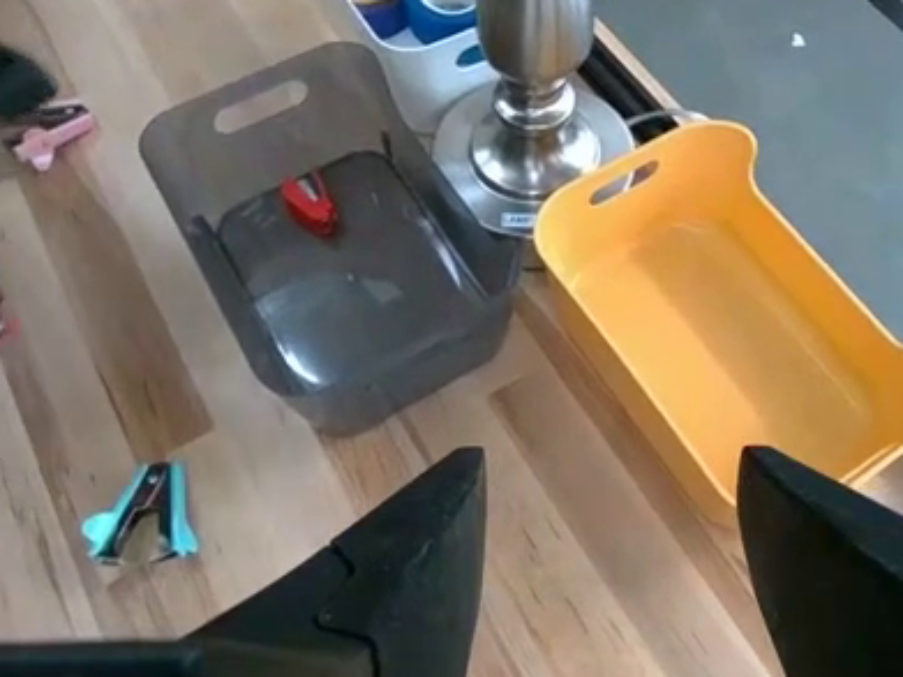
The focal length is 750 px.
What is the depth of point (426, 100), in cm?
47.3
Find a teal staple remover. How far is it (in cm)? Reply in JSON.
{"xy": [155, 488], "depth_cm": 38.4}
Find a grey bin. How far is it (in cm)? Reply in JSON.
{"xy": [366, 310], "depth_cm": 44.7}
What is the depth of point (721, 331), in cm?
44.4
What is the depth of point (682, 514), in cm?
40.1
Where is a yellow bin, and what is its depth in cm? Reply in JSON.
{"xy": [735, 345], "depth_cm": 44.0}
